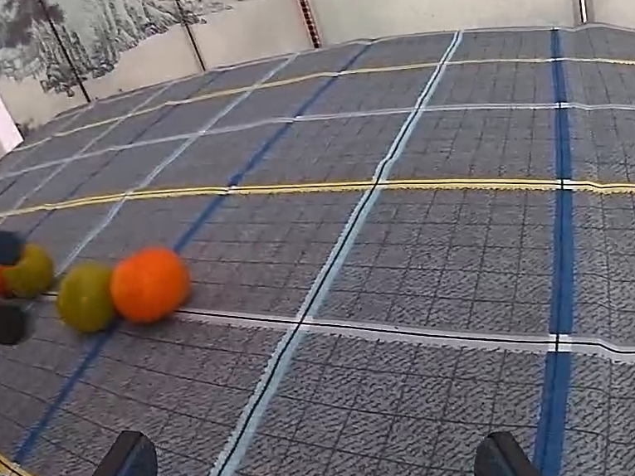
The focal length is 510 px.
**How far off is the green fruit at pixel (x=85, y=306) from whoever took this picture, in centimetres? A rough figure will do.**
24

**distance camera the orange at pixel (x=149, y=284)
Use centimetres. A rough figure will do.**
23

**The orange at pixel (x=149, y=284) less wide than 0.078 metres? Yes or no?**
Yes

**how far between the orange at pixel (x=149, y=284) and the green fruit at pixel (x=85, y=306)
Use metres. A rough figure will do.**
0.04

